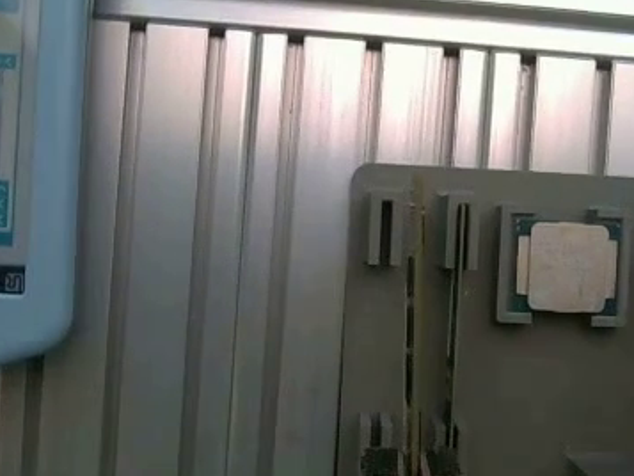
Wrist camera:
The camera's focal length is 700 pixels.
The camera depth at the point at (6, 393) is fourteen inches.
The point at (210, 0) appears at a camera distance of fourteen inches.
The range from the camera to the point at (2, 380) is fourteen inches.
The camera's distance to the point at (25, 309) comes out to thirteen inches.
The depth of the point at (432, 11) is fourteen inches.
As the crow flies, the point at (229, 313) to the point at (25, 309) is four inches.
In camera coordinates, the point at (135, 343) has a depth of fourteen inches.
